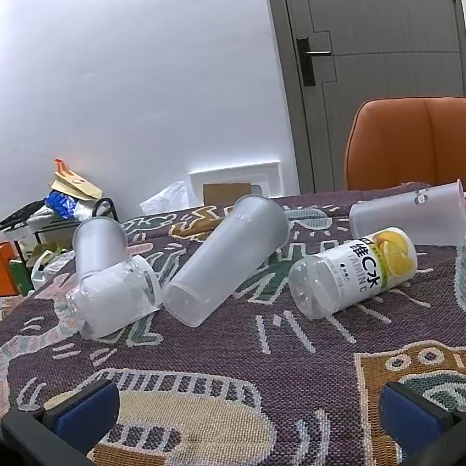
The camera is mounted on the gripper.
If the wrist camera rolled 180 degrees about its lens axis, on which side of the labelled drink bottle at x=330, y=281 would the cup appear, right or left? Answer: Right.
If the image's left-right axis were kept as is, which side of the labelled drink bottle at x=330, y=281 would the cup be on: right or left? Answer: Left.
